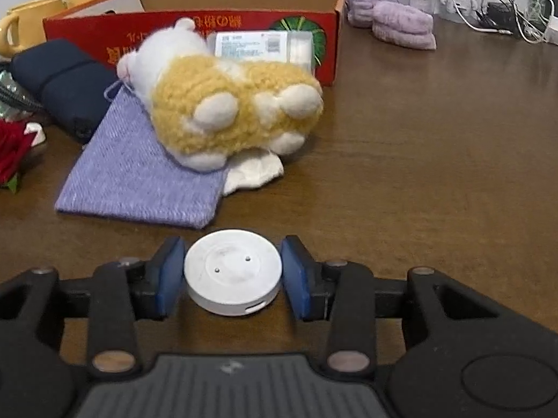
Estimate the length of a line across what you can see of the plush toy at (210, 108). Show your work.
Actual size ≈ 6.4 cm
Endpoints: (185, 166), (232, 60)
Size in the image = √((232 - 185)² + (166 - 60)²) = 116 px
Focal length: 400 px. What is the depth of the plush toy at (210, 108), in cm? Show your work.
Distance = focal length × actual size / size in the image = 400 × 6.4 / 116 = 22.1 cm
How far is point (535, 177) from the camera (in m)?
0.218
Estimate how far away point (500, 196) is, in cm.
20.6
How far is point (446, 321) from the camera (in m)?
0.065
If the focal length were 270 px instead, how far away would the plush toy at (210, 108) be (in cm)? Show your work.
Distance = focal length × actual size / size in the image = 270 × 6.4 / 116 = 14.9 cm
